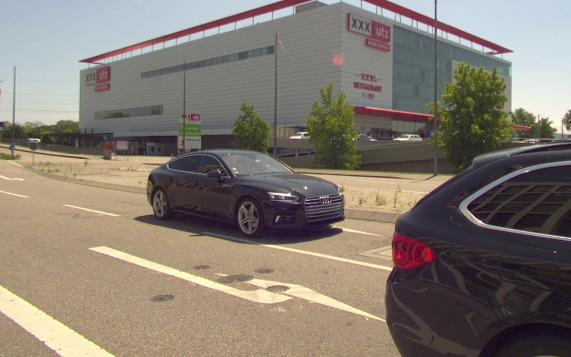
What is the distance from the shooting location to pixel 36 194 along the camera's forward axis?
16472 millimetres

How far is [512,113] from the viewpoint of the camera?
3310cm

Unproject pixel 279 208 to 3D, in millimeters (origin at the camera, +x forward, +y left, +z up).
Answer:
(7511, 69, -444)

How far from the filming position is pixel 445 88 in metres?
33.3

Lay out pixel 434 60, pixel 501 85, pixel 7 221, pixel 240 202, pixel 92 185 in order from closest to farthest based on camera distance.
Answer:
pixel 240 202
pixel 7 221
pixel 92 185
pixel 434 60
pixel 501 85

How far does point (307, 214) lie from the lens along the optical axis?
301 inches

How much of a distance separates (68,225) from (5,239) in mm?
1442

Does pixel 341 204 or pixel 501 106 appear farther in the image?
pixel 501 106

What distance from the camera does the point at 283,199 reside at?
7.57 metres

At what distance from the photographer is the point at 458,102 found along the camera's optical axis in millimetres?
32459

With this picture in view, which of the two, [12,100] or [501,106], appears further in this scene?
[12,100]

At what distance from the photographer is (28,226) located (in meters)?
9.41

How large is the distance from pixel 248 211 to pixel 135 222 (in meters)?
2.95

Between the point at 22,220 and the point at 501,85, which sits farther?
the point at 501,85

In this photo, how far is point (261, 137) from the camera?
5152 centimetres

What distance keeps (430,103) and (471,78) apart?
342cm

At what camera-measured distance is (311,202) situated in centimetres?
783

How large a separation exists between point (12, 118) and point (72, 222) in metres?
61.5

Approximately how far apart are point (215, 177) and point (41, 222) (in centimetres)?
381

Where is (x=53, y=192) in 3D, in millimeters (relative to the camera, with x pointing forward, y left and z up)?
(17243, 7863, -421)

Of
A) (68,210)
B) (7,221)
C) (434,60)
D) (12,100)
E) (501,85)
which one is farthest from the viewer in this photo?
(12,100)

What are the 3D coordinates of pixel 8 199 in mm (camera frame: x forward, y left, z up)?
(14720, 8000, -559)

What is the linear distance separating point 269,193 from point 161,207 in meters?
3.21
